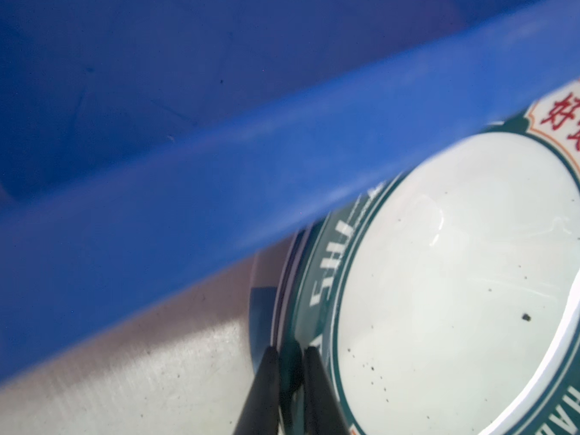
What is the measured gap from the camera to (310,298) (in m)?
0.096

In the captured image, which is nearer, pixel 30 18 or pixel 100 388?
pixel 30 18

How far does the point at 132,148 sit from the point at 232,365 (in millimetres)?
97

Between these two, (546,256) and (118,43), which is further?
(546,256)

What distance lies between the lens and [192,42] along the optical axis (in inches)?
4.01

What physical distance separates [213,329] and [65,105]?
0.317ft

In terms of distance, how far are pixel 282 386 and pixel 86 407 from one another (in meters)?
0.083

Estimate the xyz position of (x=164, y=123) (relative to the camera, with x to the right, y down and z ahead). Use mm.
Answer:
(-46, -32, 104)

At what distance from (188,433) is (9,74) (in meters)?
0.145

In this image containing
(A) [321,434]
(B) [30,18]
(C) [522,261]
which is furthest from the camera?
(C) [522,261]

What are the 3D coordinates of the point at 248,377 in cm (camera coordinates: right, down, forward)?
(-2.0, 6.9, 13.9)

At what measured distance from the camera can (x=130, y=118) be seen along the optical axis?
0.100 m

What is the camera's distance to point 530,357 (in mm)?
159

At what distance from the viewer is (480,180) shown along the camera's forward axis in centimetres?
12.4

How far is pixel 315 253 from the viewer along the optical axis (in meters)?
0.093

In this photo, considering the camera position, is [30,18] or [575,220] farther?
[575,220]

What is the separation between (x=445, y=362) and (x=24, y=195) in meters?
0.180

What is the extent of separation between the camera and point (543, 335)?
15.9 centimetres

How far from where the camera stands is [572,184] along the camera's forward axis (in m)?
0.138

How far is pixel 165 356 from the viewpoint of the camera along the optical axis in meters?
0.125

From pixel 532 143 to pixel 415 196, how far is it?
0.065 m

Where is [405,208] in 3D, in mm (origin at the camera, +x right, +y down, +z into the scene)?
(45, -3, 113)

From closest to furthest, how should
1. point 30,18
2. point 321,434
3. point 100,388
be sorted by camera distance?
1. point 321,434
2. point 30,18
3. point 100,388
